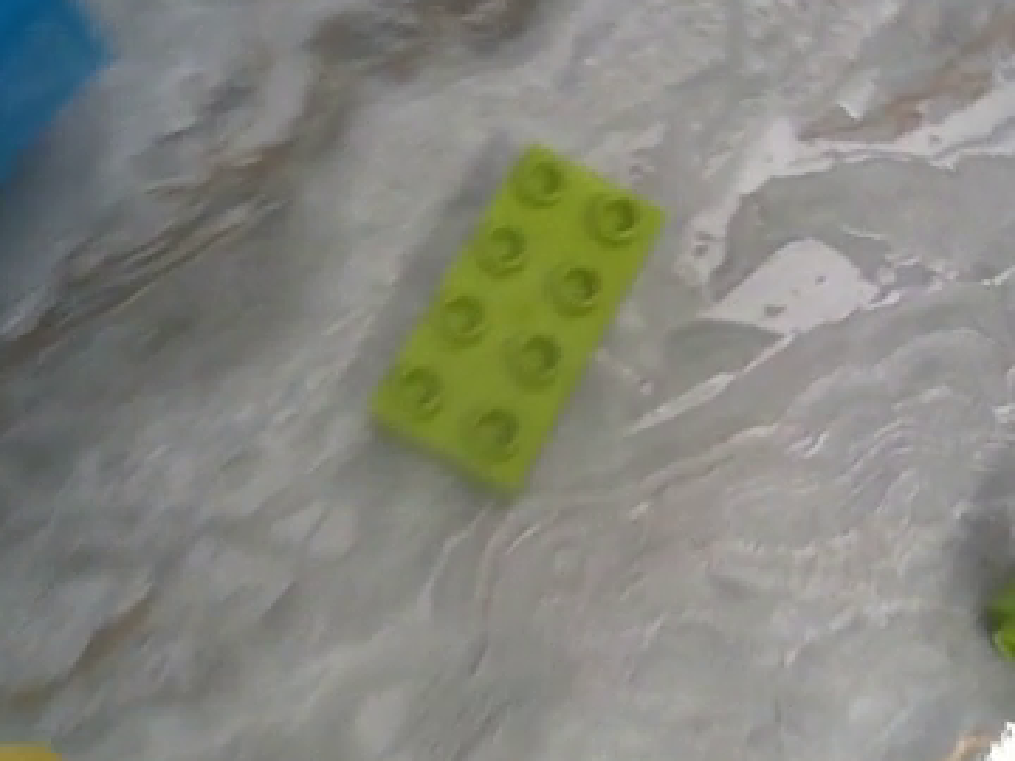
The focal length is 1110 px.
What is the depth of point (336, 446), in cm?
22.1
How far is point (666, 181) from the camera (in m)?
0.24
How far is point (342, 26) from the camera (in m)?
0.24
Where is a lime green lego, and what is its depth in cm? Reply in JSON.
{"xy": [480, 379], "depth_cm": 20.6}
